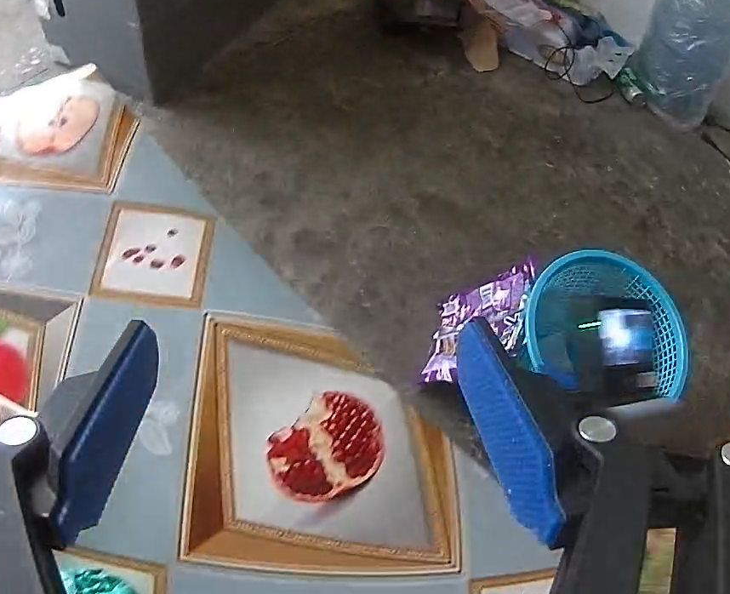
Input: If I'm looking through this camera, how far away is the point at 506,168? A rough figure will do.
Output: approx. 1.02m
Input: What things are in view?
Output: Blue basket, shiny purple packaging, fruit-print covering, plastic bags, black cable, gripper fingers
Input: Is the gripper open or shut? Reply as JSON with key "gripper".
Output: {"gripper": "open"}
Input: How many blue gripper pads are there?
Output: Two
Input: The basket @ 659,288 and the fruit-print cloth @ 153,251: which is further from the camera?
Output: the basket
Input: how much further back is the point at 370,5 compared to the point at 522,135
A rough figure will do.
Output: approx. 0.17m
